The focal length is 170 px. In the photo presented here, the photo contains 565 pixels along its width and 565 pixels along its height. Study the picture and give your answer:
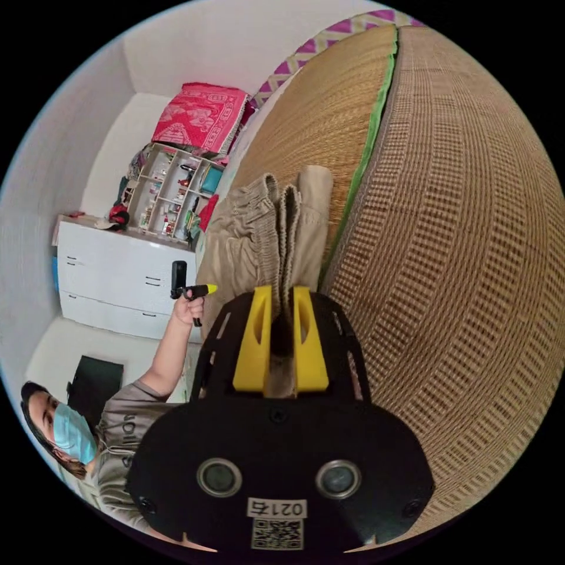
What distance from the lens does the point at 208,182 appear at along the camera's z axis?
2.312 m

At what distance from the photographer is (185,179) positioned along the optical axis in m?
2.150

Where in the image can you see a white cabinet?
[112,282]

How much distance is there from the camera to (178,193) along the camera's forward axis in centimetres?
220.7

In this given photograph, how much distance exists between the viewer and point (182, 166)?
1989 millimetres

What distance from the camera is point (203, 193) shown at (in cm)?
237.9

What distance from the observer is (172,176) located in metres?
2.056

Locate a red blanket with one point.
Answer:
[205, 118]

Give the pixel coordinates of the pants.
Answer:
(265,235)

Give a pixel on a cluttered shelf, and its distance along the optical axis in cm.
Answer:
[170, 188], 214.9 cm
